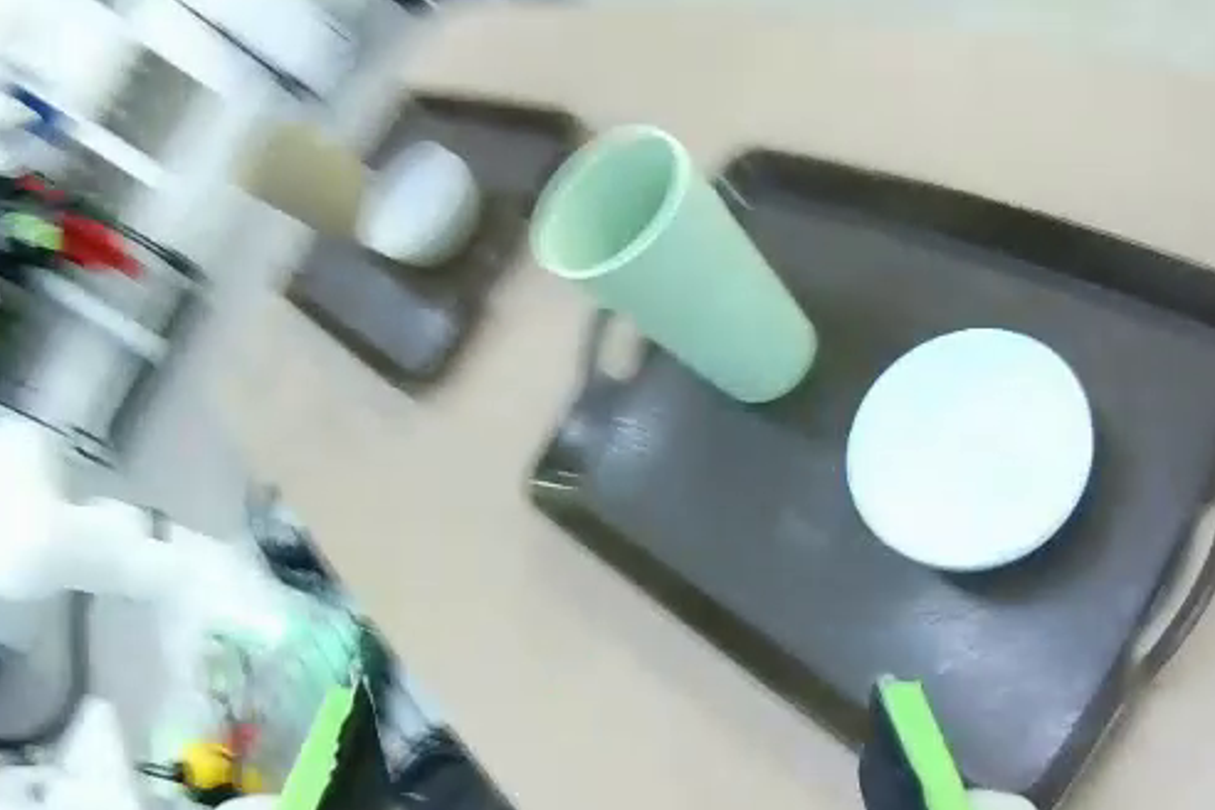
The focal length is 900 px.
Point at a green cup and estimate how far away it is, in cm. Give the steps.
Position in the image: (700, 255)
Edges: (642, 329), (726, 207)
Size in pixels = √((726 - 642)² + (329 - 207)²) = 148 px
Actual size ≈ 7.2 cm
Distance from the camera = focal length × actual size / size in pixels = 900 × 7.2 / 148 = 43.8 cm
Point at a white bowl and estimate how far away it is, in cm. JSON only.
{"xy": [969, 458], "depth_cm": 38.4}
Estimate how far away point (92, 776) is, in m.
1.049
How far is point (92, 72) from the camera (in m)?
3.419
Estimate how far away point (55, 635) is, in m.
3.566
